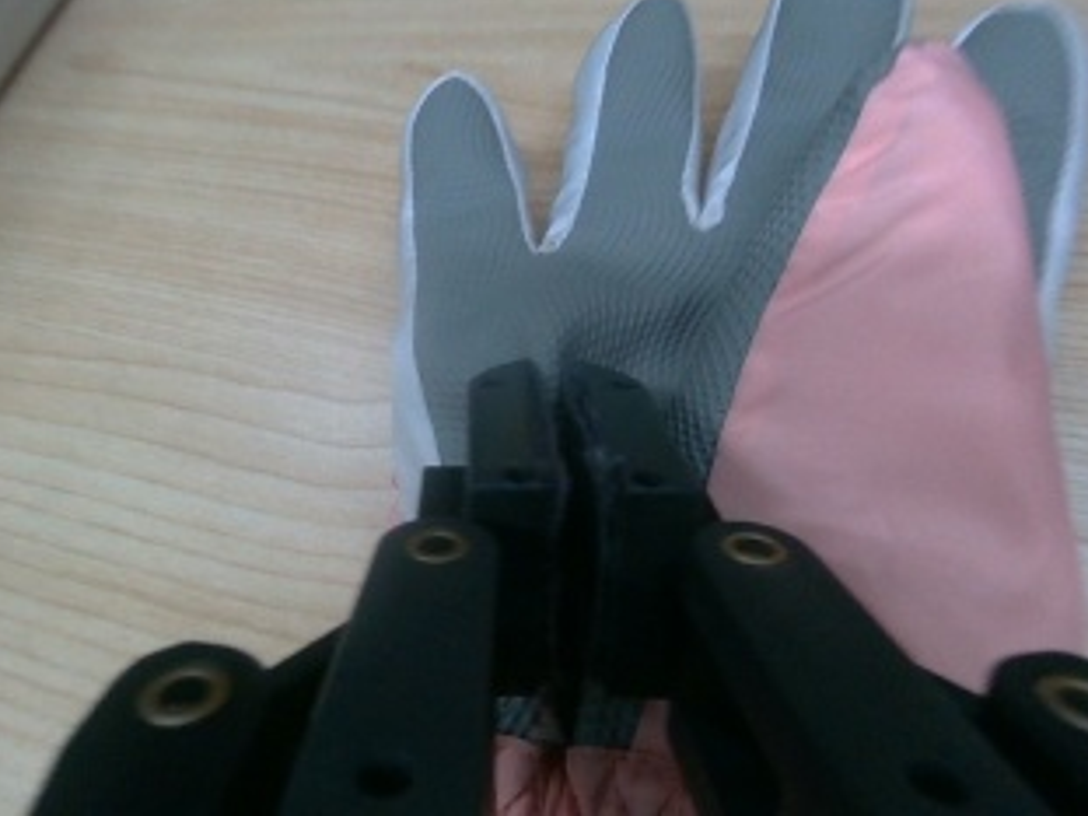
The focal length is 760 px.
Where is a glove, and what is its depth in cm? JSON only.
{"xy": [802, 288], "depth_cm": 10.5}
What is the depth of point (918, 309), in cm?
9.8
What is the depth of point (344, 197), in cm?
18.6
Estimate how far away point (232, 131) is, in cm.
20.7
